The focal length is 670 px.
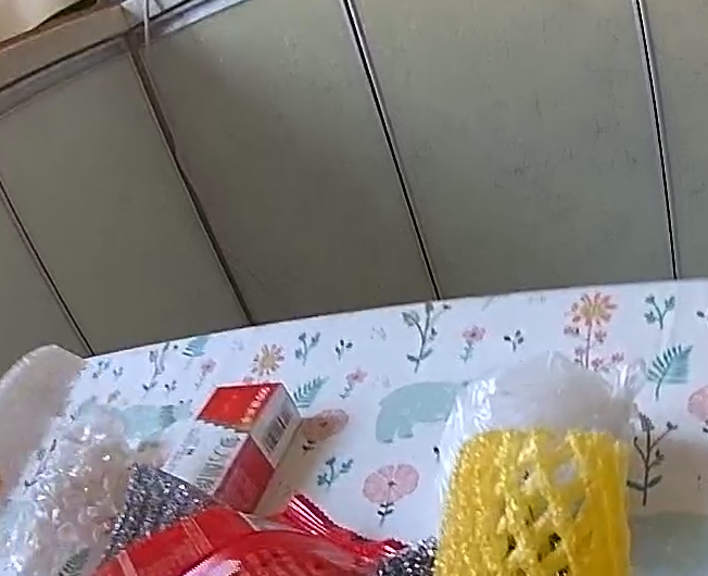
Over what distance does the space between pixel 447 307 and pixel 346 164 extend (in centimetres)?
76.9

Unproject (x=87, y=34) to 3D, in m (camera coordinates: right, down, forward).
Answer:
(-0.431, -0.418, 0.953)

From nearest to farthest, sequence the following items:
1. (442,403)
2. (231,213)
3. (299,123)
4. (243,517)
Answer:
(243,517), (442,403), (299,123), (231,213)

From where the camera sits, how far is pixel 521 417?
19.7 centimetres

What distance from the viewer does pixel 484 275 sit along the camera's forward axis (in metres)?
1.10

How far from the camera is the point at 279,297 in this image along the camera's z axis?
4.111 feet

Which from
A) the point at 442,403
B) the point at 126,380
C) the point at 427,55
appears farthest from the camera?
the point at 427,55

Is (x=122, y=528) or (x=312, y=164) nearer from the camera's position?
(x=122, y=528)

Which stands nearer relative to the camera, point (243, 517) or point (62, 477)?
point (243, 517)

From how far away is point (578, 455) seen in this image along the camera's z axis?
0.12 m

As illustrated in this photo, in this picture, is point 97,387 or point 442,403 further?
point 97,387

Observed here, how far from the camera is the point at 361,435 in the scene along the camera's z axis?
11.48 inches

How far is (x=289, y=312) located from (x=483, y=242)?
399 millimetres

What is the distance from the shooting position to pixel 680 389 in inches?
9.47

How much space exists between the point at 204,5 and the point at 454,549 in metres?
1.05

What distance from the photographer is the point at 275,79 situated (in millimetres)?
1032

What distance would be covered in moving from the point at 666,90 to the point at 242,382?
29.91 inches

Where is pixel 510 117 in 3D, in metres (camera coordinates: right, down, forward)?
(0.216, -0.256, 0.949)

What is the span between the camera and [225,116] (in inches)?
42.80

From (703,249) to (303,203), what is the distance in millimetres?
648

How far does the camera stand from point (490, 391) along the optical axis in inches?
8.14

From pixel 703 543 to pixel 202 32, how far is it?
1.04m

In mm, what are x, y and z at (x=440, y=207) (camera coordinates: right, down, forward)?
(132, -130, 1061)
